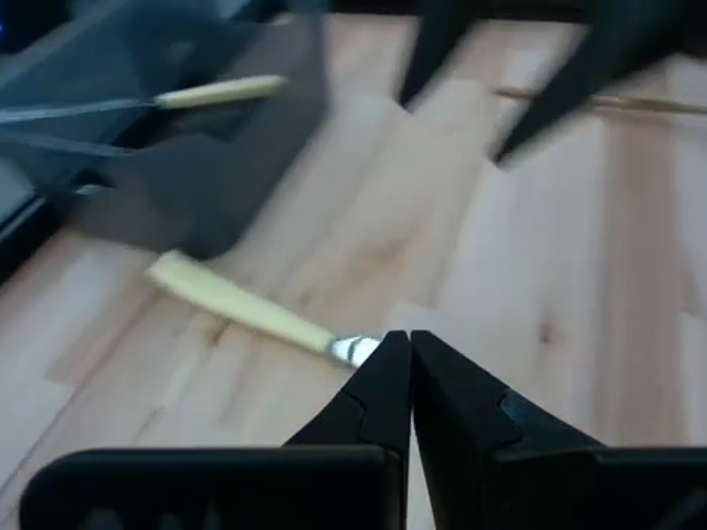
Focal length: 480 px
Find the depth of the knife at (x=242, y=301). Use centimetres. around 25.0 cm
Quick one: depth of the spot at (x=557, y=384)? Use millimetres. around 199 mm
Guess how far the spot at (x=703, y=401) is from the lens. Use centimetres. around 18.6 cm
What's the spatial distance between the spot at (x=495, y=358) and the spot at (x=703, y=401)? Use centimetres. around 8.2 cm
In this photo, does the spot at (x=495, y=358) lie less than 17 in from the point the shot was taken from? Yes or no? yes
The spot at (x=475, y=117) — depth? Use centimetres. around 32.9 cm
